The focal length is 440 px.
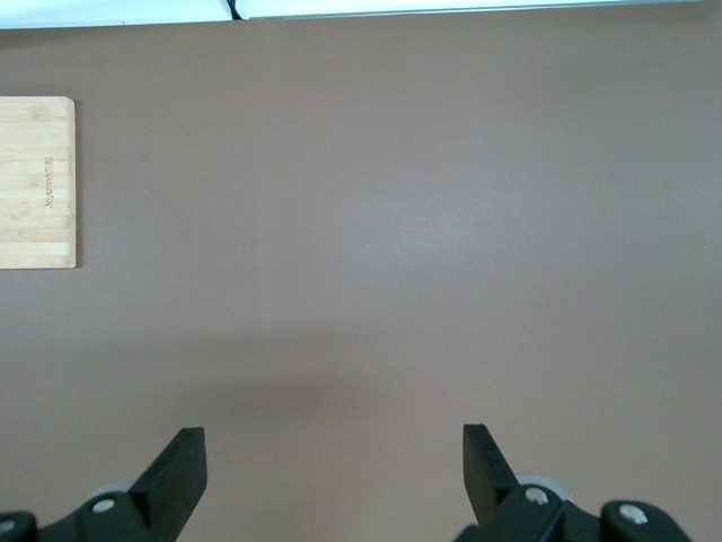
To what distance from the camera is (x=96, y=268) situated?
2.032 ft

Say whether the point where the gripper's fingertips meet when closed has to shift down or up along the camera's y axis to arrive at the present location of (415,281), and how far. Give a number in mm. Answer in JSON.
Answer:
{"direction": "up", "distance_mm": 47}

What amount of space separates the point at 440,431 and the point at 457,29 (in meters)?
0.573

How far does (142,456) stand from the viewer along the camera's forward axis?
0.619 m

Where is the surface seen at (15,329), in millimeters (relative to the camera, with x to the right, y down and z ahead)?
(-499, 81, 619)

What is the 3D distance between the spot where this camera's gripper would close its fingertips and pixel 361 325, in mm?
456

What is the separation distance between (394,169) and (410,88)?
0.118 meters

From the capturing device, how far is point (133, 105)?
62.0 cm

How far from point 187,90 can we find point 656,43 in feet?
2.206

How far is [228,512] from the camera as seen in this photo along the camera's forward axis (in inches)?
24.40

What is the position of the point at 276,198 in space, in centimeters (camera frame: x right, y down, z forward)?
(-12.3, -10.6, 62.0)

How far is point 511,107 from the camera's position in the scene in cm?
61.9

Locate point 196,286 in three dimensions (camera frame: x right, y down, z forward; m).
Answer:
(-0.238, 0.019, 0.620)

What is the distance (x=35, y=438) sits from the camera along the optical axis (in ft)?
2.033

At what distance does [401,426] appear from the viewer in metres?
0.620

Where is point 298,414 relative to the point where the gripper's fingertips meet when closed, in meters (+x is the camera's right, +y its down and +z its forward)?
(-0.082, 0.142, 0.456)

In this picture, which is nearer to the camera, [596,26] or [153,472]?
[153,472]

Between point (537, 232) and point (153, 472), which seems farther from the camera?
point (537, 232)

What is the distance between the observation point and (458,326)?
62.0cm

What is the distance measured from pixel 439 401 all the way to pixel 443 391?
0.016 metres

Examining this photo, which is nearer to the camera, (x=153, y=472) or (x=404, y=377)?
(x=153, y=472)

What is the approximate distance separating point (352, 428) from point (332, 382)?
0.237 ft

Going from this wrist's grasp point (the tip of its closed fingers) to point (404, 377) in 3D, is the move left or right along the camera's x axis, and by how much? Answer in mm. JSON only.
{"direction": "right", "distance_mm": 68}

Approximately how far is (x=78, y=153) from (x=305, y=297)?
38.4 cm

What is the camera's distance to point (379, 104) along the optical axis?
2.032 feet
